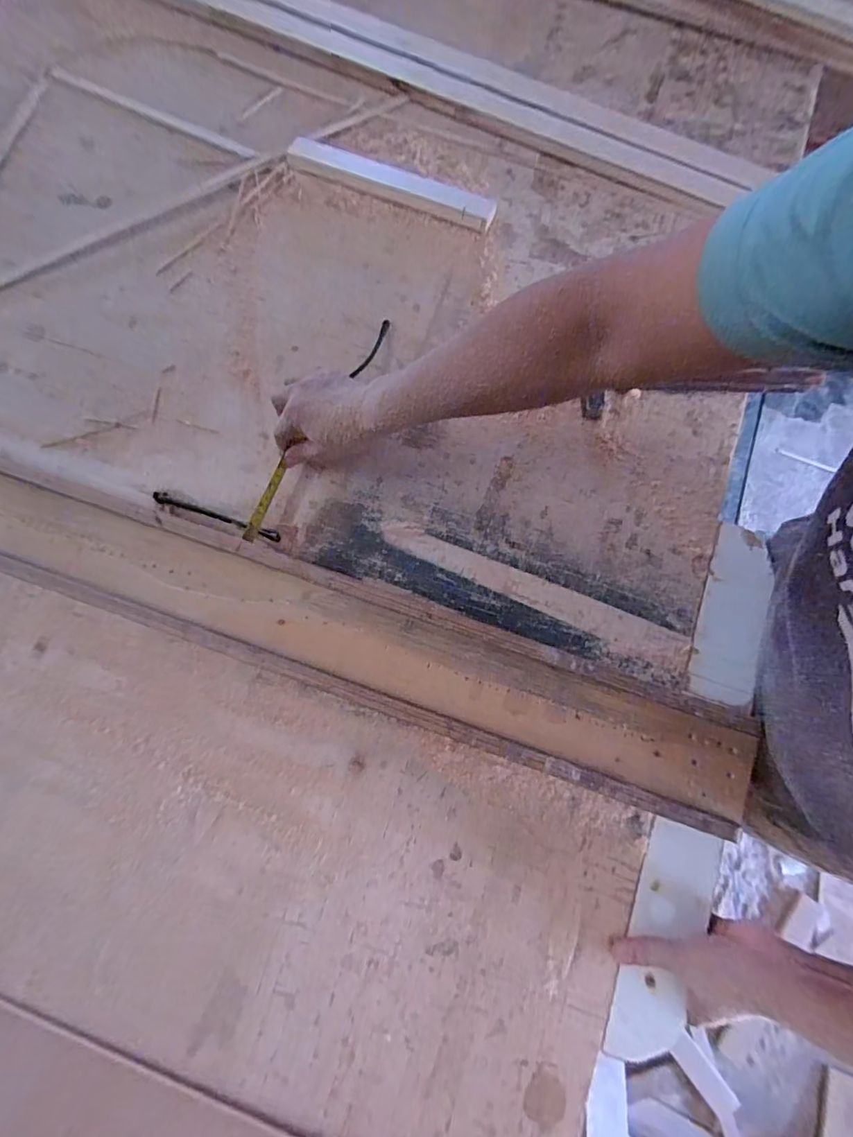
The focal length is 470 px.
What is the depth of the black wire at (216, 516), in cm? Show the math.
Endpoints: (152, 496), (280, 541)
Actual size ≈ 16.1 cm
Size in pixels = sqrt((280 - 152)^2 + (541 - 496)^2) = 136 px
Distance from the camera = focal length * actual size / size in pixels = 470 * 16.1 / 136 = 55.6 cm
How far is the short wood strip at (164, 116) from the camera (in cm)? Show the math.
Endpoints: (49, 72), (254, 156)
Actual size ≈ 31.1 cm
Size in pixels = sqrt((254 - 49)^2 + (156 - 72)^2) = 222 px
Distance from the camera = focal length * actual size / size in pixels = 470 * 31.1 / 222 = 65.8 cm
